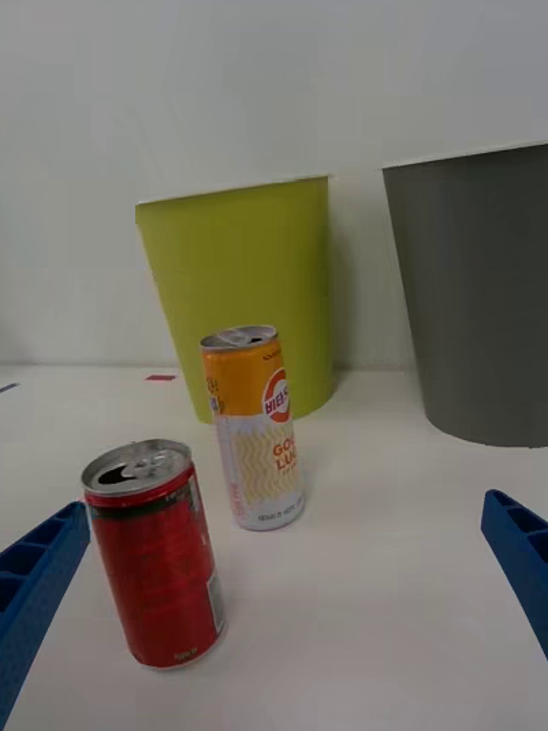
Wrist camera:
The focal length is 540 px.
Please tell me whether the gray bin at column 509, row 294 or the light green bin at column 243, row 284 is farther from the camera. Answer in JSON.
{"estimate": "light green bin"}

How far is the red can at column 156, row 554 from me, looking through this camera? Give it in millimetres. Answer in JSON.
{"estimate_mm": 246}

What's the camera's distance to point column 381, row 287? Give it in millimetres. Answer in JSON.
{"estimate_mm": 614}

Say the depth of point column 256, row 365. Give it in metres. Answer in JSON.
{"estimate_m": 0.332}

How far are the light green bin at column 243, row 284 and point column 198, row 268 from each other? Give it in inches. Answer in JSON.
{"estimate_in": 1.7}

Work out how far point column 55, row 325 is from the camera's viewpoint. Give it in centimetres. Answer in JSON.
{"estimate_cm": 83.0}

